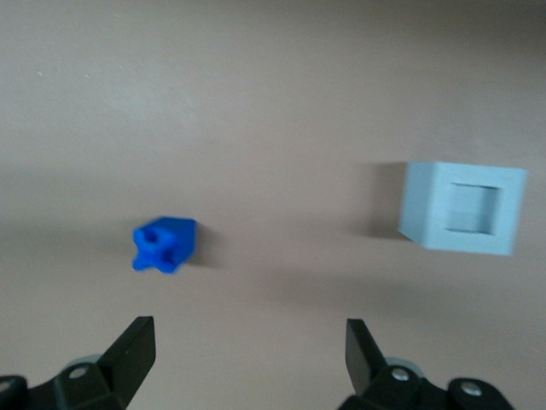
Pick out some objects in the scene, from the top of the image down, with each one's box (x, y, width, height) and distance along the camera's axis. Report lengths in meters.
- blue plastic block: [399, 162, 128, 93], 0.347 m
- blue plastic block: [132, 217, 64, 56], 0.344 m

